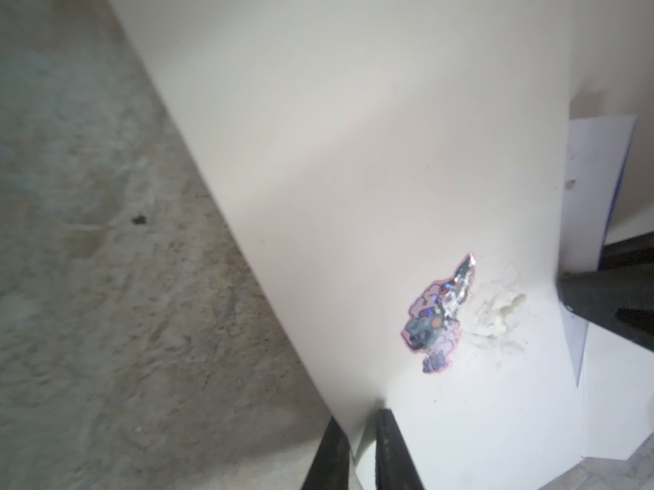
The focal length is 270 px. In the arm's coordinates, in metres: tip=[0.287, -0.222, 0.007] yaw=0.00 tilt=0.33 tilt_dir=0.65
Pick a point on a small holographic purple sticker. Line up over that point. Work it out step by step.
Small holographic purple sticker: pixel (439, 315)
Where the gripper would land: (355, 417)
Offset right in the image ~ 0.029 m
Offset up in the image ~ 0.033 m
Image right, in the arm's axes = (cos(yaw), sin(yaw)) = (cos(0.00), sin(0.00)) = (1.000, 0.000)
Image up, in the arm's axes = (-sin(yaw), cos(yaw)) = (0.000, 1.000)
Move = offset right * image right + offset up * image up = 0.029 * (1.000, 0.000) + 0.033 * (0.000, 1.000) = (0.029, 0.033) m
Target = tip + move = (0.287, -0.222) + (0.029, 0.033) = (0.316, -0.189) m
Length of the move = sqrt(0.029**2 + 0.033**2) = 0.044 m
Lined up already (within 0.02 m)? 0.044 >= 0.02, so no
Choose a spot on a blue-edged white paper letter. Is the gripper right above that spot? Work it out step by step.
Blue-edged white paper letter: pixel (590, 191)
Where the gripper would land: (355, 417)
Offset right in the image ~ 0.079 m
Offset up in the image ~ 0.071 m
Image right, in the arm's axes = (cos(yaw), sin(yaw)) = (cos(0.00), sin(0.00)) = (1.000, 0.000)
Image up, in the arm's axes = (-sin(yaw), cos(yaw)) = (0.000, 1.000)
Move = offset right * image right + offset up * image up = 0.079 * (1.000, 0.000) + 0.071 * (0.000, 1.000) = (0.079, 0.071) m
Target = tip + move = (0.287, -0.222) + (0.079, 0.071) = (0.366, -0.151) m
Length of the move = sqrt(0.079**2 + 0.071**2) = 0.106 m
Lined up (within 0.02 m)? 0.106 >= 0.02, so no
